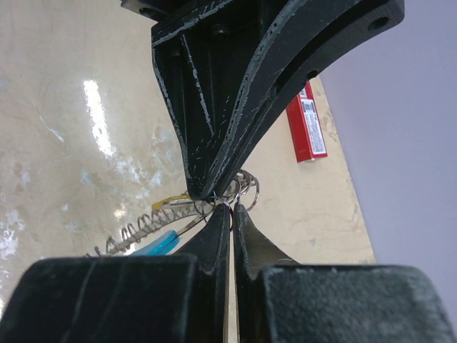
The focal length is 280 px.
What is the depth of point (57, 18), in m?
0.42
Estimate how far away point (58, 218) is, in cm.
37.0
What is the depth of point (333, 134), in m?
0.68
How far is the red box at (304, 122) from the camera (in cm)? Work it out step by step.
Actual span ≈ 6.1 cm
Opposite edges: (290, 126), (318, 119)
Span in pixels = sqrt((318 - 290)^2 + (126 - 119)^2) = 29 px
Depth = focal length * actual span / span in pixels = 280 * 6.1 / 29 = 58.9 cm
